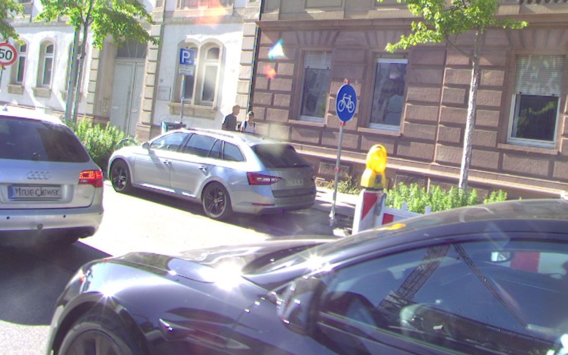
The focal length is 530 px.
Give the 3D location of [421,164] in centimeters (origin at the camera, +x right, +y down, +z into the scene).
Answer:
(330, -29, 1233)

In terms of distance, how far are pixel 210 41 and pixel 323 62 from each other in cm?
460

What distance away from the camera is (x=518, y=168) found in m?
10.8

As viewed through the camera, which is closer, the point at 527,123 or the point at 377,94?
the point at 377,94

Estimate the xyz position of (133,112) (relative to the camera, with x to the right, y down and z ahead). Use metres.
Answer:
(-5.63, -2.38, 20.46)

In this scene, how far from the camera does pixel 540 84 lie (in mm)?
10709

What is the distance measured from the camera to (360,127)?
528 inches

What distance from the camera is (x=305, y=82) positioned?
49.0 feet

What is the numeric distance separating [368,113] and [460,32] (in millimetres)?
6048

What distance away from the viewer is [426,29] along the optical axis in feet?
24.8

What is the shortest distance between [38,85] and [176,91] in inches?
369

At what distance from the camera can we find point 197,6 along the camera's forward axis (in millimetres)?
17629

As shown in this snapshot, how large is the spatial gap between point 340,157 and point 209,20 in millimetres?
6758

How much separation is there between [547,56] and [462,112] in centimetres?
212

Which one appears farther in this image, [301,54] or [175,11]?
[175,11]

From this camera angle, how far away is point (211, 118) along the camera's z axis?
17.1 m

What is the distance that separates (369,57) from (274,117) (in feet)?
11.1

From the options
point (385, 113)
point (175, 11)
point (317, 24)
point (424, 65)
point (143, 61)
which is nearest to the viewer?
point (424, 65)

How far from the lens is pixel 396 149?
1279 centimetres

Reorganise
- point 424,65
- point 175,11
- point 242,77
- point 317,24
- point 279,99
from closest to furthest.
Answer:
point 424,65, point 317,24, point 279,99, point 242,77, point 175,11

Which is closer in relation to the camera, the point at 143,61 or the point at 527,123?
the point at 527,123

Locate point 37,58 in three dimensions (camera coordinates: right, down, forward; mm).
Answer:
(-10810, -5094, 24149)

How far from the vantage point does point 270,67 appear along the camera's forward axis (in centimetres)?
1535
